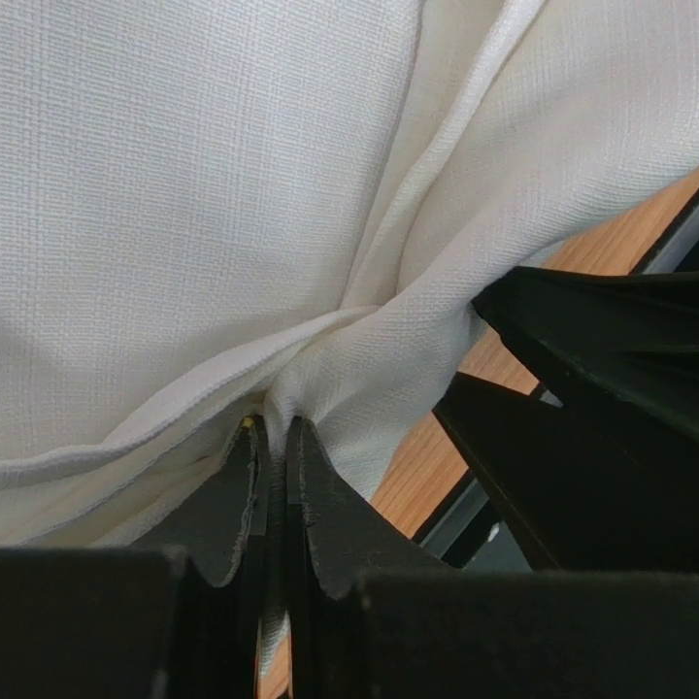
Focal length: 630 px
> left shift needed to align gripper with the napkin seen at (17, 218)? Write 1 for yes and 0 for no.
1
> how much further does the gripper need to advance to be level with the napkin seen at (17, 218)
0.009 m
